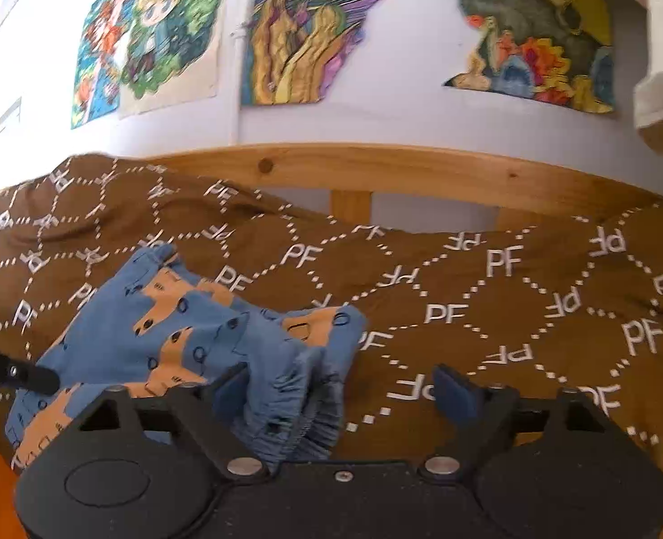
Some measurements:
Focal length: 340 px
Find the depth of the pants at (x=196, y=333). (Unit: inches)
That's 7.3 inches.
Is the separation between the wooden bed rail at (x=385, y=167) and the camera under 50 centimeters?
yes
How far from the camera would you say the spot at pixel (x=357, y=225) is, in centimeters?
Its depth is about 36.7 centimeters.
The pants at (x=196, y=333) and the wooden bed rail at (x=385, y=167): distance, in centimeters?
That's roughly 27.5 centimeters.
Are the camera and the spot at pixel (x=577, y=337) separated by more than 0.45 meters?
no
